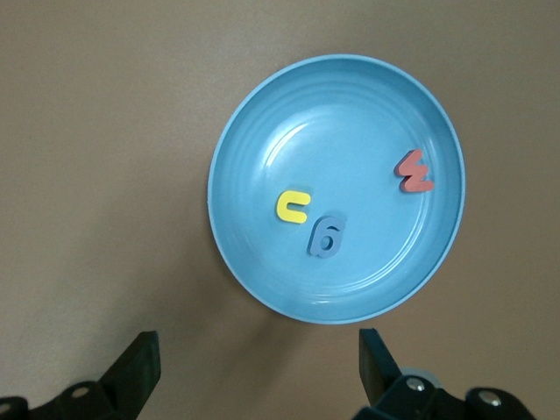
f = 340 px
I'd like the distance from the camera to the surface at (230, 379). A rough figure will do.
11in.

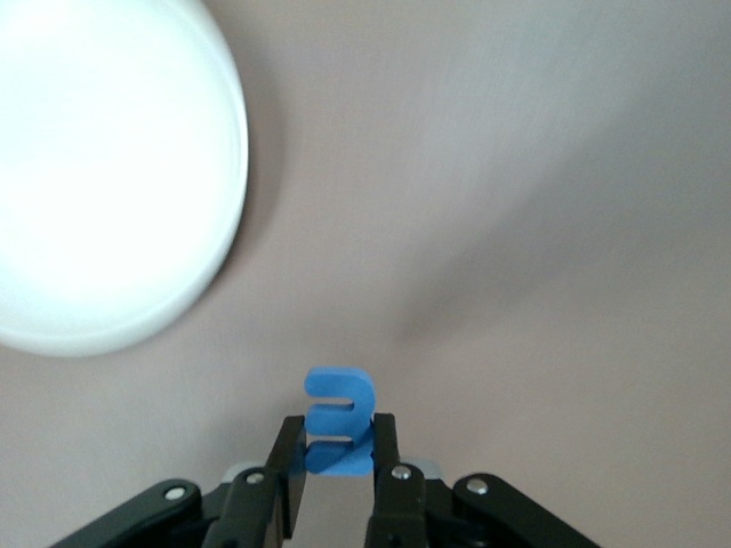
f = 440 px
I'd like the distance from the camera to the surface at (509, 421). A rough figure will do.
9in.

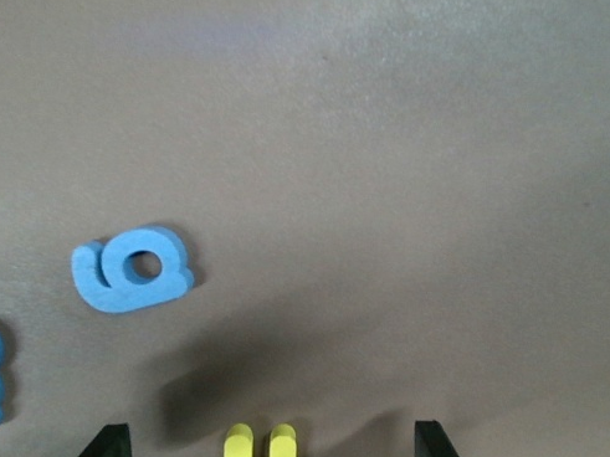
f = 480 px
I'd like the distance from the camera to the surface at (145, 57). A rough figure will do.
6in.

